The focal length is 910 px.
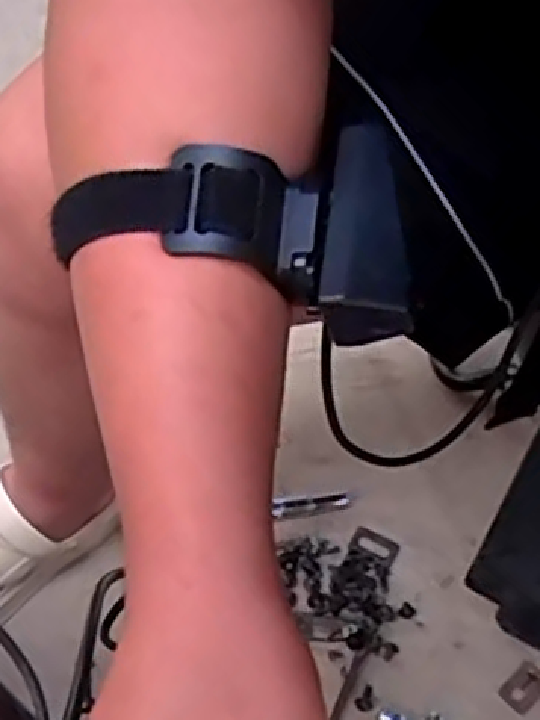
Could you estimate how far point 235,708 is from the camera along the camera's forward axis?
0.238 meters

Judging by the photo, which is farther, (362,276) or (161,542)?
(362,276)

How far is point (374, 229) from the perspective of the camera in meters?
0.312

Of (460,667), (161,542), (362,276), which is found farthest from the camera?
(460,667)

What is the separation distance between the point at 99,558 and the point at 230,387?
0.570 meters

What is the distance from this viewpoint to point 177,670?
0.809 ft

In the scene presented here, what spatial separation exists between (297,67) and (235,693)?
0.212 m

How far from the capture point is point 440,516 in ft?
2.861

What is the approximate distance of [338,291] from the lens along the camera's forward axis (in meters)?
0.304

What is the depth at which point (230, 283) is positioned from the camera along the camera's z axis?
29.9cm

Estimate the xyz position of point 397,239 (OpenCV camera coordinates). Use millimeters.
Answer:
(40, -38, 313)

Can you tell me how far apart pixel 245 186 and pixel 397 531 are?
2.018 ft

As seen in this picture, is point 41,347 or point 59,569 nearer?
point 41,347

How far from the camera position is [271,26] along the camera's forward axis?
0.325m

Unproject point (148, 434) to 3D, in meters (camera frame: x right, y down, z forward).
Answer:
(-0.038, 0.023, 0.281)

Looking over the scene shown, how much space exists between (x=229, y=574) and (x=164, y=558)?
0.021m

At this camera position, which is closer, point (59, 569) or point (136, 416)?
point (136, 416)

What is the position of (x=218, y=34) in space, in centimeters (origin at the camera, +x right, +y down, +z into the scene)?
(-1.8, -10.3, 30.9)

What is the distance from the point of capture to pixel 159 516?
27.2 cm

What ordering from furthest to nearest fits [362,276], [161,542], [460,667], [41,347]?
[460,667]
[41,347]
[362,276]
[161,542]

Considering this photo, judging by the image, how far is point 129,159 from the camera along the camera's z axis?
0.306m

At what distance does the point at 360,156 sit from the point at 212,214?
58 mm

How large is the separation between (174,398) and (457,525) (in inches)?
25.03
